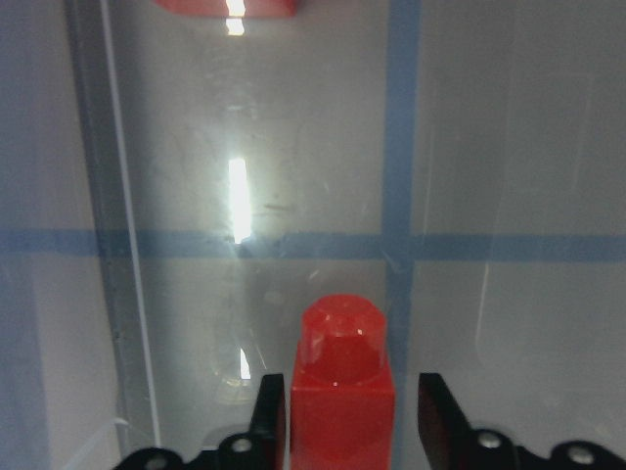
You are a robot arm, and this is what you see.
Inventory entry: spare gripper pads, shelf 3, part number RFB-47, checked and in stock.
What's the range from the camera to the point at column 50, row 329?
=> ~16.8 cm.
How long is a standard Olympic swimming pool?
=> A standard Olympic swimming pool is 50 metres long.
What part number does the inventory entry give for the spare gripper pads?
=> The part number given is RFB-47.
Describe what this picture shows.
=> A red object with a rounded top sits between two black gripper fingers over a shiny greyish surface crossed by blue lines, with part of another red object at the top edge.
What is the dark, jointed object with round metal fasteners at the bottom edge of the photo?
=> It is the gripper, with its two black fingers.
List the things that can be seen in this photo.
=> Two red objects, black gripper fingers, a greyish surface with blue lines
